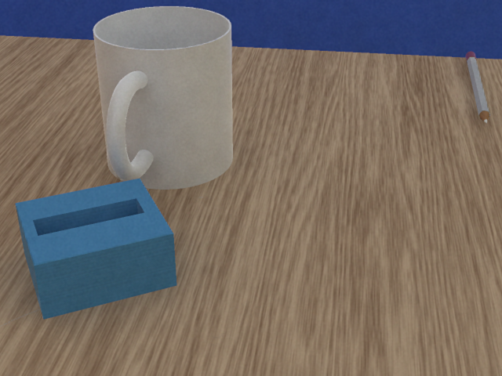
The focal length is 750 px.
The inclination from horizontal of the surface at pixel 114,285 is 90 deg.
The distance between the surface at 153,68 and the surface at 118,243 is 11.2 cm.
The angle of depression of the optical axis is 30 deg.
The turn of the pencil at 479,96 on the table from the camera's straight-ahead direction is 10 deg.
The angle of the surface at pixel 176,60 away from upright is 0 deg.
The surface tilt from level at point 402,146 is 0 deg.
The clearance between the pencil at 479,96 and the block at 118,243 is 25.3 cm.
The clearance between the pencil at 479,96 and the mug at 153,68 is 17.8 cm.
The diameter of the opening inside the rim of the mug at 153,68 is 7.8 cm.
